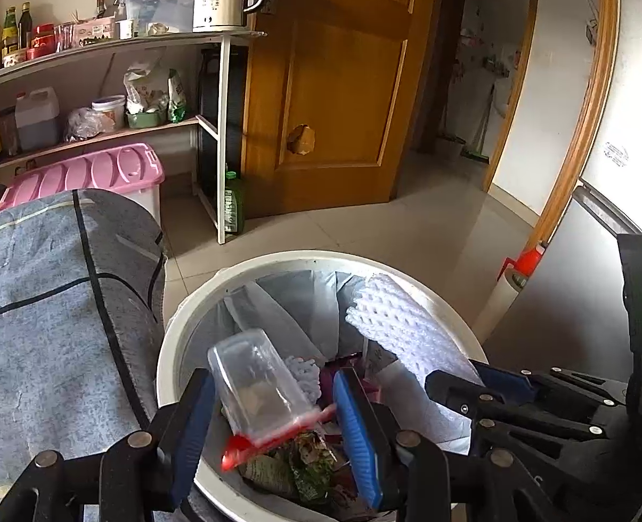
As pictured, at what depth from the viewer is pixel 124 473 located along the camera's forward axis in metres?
0.052

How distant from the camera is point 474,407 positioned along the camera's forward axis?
13.1 cm

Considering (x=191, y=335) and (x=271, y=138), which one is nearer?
(x=191, y=335)

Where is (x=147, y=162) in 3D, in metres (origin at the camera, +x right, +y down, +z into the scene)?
(-0.521, -0.316, 0.879)

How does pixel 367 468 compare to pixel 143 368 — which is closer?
pixel 367 468

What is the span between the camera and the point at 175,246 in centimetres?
108.3

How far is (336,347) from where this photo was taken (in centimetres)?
34.9

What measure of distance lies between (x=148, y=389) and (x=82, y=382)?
45 millimetres

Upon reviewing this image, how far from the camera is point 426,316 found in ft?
0.653

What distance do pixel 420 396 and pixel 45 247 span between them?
399 millimetres

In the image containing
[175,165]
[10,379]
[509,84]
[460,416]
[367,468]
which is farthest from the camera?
[509,84]

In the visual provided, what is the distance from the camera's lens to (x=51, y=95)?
71.0 cm

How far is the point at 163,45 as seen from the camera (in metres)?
0.747

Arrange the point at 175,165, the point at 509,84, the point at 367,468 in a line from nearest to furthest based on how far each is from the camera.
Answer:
the point at 367,468 < the point at 175,165 < the point at 509,84

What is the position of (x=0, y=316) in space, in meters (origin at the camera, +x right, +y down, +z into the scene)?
(-0.255, 0.038, 0.165)

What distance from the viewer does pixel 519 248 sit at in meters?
1.667

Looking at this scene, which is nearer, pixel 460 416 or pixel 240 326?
pixel 460 416

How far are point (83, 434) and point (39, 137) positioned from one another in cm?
115.6

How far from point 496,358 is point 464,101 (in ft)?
9.925

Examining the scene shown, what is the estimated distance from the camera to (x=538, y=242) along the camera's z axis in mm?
954

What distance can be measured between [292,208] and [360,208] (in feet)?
1.193

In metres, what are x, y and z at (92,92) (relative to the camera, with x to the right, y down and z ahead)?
(-0.820, -0.668, 0.890)

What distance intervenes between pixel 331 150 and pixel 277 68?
0.419 meters
